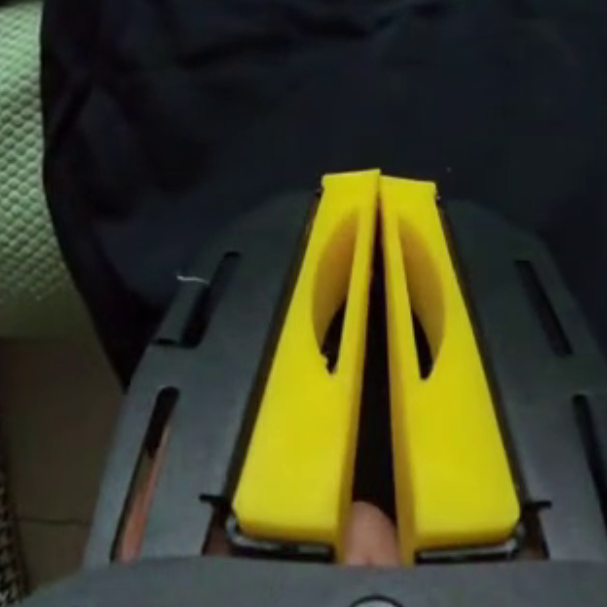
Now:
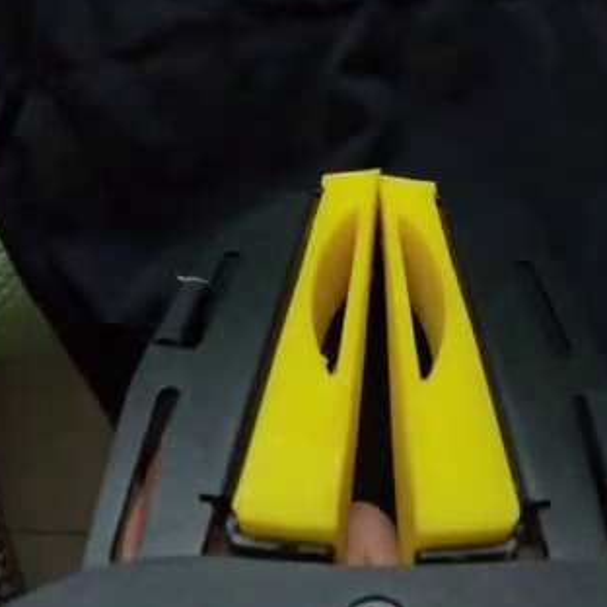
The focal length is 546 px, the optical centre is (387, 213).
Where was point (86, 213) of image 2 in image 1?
[141, 201]
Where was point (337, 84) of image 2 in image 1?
[379, 98]
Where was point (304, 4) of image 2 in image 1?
[352, 25]
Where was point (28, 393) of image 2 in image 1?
[48, 384]
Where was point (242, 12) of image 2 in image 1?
[296, 28]
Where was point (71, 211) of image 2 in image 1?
[126, 199]
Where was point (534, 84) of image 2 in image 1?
[557, 107]
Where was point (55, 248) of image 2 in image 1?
[109, 232]
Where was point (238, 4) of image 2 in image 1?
[292, 21]
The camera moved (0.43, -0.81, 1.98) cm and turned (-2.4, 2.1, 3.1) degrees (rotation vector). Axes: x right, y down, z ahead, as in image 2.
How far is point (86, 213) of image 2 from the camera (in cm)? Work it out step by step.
Same point in image 1: (141, 201)
Lens distortion: too large to triangulate
Depth: about 19.2 cm
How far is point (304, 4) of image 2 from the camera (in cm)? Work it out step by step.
Same point in image 1: (352, 25)
Lens distortion: too large to triangulate
Depth: about 19.6 cm
